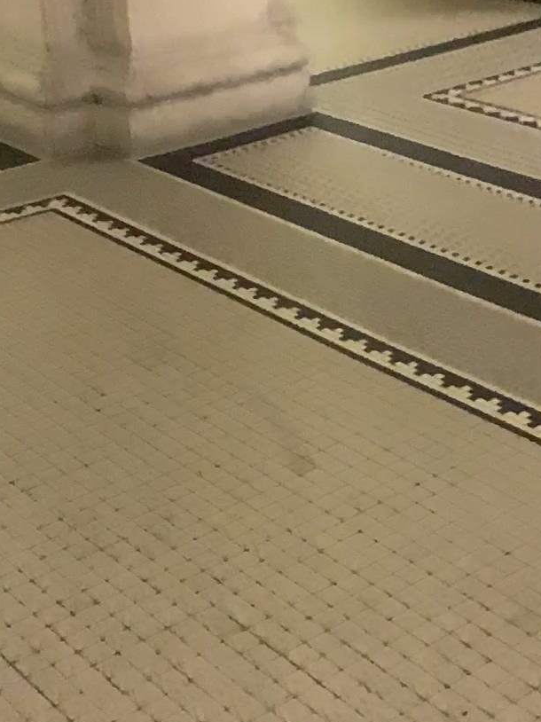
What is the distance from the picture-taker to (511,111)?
4.52 metres

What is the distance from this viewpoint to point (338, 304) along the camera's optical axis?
128 inches

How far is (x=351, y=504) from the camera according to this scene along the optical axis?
2468 millimetres

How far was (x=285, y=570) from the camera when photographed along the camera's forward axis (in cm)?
229

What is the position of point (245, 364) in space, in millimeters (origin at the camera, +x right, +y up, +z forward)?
(-53, -8, 2996)

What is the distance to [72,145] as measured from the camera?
4.37 metres

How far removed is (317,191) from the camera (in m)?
3.96

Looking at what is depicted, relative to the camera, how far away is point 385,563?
2295 millimetres

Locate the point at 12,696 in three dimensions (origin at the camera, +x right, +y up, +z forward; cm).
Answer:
(-37, -49, 204)

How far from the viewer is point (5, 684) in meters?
2.07

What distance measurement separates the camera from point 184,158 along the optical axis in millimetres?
4275
